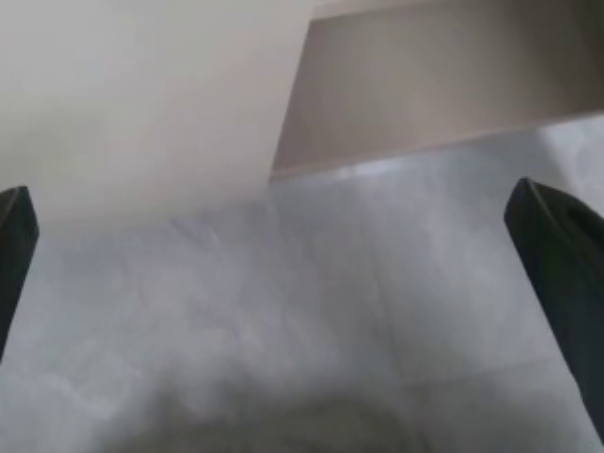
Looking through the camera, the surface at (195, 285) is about 72 cm away.
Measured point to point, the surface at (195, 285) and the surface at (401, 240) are 25 cm apart.
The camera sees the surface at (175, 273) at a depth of 72 cm.
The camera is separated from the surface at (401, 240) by 77 cm.
